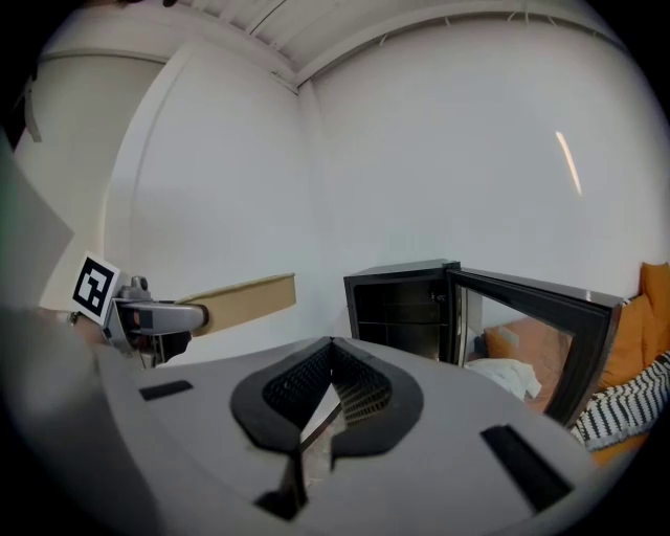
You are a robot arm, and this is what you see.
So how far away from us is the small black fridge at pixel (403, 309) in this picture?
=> approximately 0.724 metres
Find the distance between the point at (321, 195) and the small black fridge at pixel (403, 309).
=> approximately 0.838 metres
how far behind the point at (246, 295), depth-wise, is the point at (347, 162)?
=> approximately 0.719 metres
